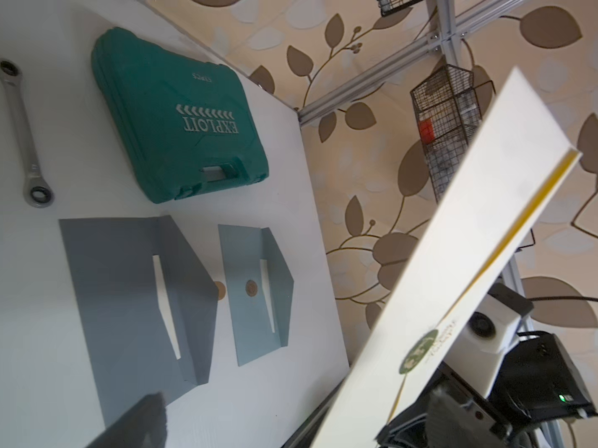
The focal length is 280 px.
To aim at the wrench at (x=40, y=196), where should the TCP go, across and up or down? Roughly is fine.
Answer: left by 10 inches / up by 0 inches
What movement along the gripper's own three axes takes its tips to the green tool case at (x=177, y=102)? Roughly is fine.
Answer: left by 6 inches / up by 3 inches / forward by 14 inches
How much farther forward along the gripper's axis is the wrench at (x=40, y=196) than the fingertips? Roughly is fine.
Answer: 8 inches
